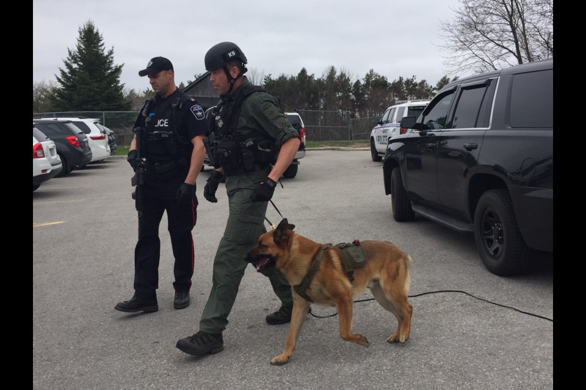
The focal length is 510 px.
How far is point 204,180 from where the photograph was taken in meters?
14.1

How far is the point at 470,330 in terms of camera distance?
3.48 meters

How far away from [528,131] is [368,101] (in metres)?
34.6

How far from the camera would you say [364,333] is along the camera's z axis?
354 centimetres

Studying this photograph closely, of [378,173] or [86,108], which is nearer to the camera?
[378,173]

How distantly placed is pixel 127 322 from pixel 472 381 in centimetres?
261

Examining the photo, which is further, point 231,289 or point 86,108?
point 86,108

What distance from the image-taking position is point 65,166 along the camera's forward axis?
49.9 feet

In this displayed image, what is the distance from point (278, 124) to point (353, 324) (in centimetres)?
154

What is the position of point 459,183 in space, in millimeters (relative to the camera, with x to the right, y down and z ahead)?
(1684, -121, 5125)

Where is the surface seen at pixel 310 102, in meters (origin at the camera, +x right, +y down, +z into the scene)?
(1.34, -7.15, 38.88)

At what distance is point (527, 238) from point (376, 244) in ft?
4.82

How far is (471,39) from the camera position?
2250 centimetres

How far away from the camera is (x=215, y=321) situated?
3.31 metres

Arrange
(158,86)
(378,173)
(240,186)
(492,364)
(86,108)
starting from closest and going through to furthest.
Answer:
(492,364) → (240,186) → (158,86) → (378,173) → (86,108)

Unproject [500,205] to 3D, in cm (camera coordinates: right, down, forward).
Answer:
(182, 9, 443)

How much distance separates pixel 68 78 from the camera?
4022 centimetres

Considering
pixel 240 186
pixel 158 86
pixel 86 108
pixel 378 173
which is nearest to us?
pixel 240 186

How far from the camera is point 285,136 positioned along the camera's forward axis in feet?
11.3

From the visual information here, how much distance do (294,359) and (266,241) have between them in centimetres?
77

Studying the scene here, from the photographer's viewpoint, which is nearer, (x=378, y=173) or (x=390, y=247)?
(x=390, y=247)

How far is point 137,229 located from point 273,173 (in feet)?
16.0

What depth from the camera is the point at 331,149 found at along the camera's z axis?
87.3ft
